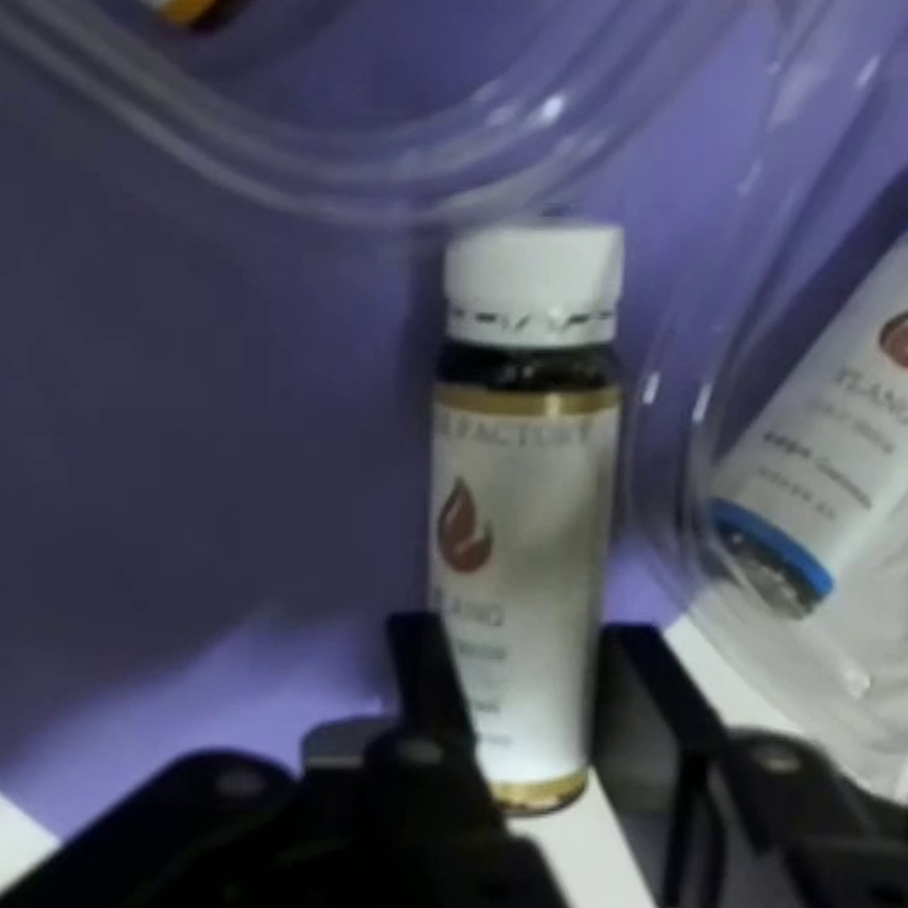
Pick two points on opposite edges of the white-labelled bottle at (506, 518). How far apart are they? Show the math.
Actual size ≈ 2.3 cm
Edge pixels: (428, 516), (613, 521)
Size in the image = √((613 − 428)² + (521 − 516)²) = 185 px
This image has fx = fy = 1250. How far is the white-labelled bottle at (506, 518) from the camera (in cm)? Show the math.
Distance from the camera = focal length × actual size ÷ size in the image = 1250 × 2.3 ÷ 185 = 15.5 cm
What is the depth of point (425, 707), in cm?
14.1
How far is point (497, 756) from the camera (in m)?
0.163
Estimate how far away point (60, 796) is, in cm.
16.8
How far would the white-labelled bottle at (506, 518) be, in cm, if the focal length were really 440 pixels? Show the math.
Distance from the camera = focal length × actual size ÷ size in the image = 440 × 2.3 ÷ 185 = 5.5 cm
